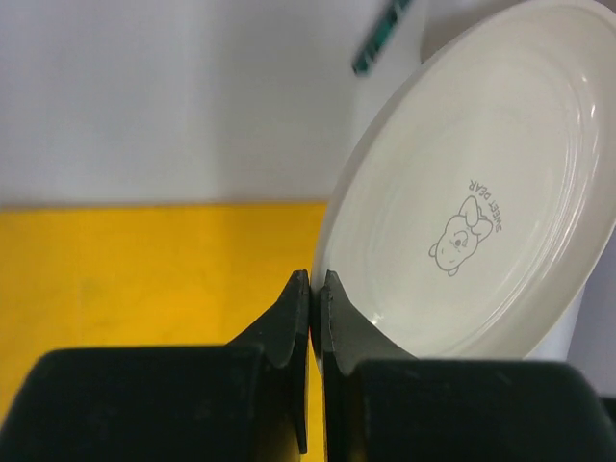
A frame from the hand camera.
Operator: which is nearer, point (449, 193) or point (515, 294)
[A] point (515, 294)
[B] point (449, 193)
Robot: B
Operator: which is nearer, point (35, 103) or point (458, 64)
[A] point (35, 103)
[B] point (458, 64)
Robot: B
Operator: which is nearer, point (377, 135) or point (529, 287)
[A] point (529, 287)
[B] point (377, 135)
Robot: B
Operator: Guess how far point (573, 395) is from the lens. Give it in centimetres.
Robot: 3.1 cm.
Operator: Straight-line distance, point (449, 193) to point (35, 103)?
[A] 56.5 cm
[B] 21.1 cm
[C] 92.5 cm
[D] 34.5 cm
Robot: B
